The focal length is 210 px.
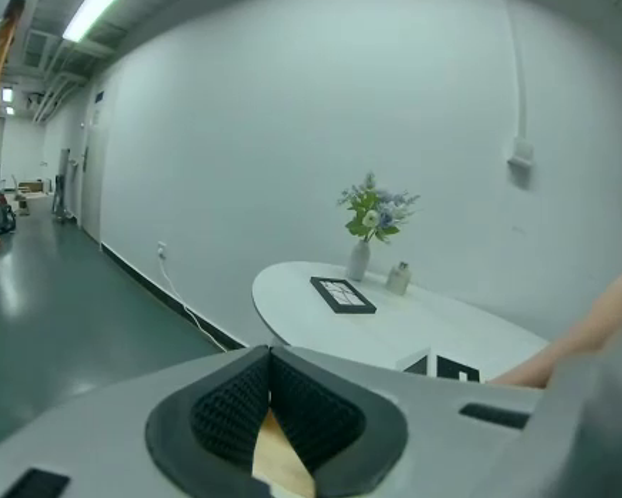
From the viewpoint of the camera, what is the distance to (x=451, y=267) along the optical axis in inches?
30.25

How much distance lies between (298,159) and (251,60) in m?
0.638

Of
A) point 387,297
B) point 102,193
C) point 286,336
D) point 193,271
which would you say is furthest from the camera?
point 102,193

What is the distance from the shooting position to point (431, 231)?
2.544 ft

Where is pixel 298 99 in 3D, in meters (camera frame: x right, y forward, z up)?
(-0.029, 0.841, 0.661)

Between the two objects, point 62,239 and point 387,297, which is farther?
point 62,239

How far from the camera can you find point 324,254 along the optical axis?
0.907 metres

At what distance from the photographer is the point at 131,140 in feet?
4.101

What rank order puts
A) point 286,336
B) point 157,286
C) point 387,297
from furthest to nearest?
point 157,286 > point 387,297 > point 286,336

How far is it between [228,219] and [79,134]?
3110 mm

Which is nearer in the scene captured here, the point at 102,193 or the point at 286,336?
the point at 286,336

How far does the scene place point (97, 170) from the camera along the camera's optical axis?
1529 millimetres

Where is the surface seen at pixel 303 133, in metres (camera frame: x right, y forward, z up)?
(-0.019, 0.860, 0.494)

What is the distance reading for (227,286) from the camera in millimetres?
1097

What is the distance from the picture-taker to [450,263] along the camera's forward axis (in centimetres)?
76.8

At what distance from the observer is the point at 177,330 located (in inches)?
45.33

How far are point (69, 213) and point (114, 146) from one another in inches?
70.78

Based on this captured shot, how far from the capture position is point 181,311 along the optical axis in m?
1.264

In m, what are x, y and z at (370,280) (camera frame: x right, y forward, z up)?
(0.201, 0.735, -0.105)

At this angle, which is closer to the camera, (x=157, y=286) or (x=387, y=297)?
(x=387, y=297)

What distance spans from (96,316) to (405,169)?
72.88 inches

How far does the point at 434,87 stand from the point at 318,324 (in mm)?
929

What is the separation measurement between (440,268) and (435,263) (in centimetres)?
2.7
